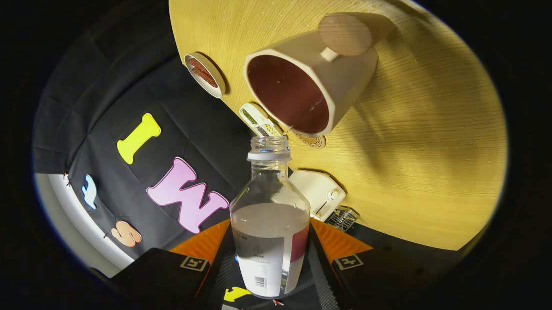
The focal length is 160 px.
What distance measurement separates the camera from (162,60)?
64.4 centimetres

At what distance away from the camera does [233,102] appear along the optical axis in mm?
537

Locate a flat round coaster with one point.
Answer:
[312,140]

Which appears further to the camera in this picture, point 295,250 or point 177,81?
point 177,81

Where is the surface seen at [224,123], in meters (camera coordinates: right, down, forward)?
(-0.237, -0.166, 0.716)

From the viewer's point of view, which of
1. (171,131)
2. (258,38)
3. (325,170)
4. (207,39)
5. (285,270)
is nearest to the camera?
(285,270)

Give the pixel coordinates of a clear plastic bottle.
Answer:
[271,217]

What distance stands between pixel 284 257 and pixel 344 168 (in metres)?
0.337

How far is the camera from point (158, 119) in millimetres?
647

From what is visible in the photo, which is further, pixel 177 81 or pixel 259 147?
pixel 177 81

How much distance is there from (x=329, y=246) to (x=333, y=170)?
1.205 feet

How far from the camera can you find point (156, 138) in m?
0.640

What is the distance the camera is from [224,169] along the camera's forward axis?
699 mm

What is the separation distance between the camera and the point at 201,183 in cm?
67.2

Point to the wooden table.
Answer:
(423, 167)

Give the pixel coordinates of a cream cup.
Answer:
(310, 85)

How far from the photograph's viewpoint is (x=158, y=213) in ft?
2.002

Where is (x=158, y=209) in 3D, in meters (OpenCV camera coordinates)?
(-0.581, 0.312, 0.613)

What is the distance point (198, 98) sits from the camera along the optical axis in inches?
27.51

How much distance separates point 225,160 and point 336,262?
689mm

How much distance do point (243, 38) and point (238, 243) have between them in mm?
363

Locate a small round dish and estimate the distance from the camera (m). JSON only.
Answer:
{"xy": [205, 75], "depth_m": 0.452}
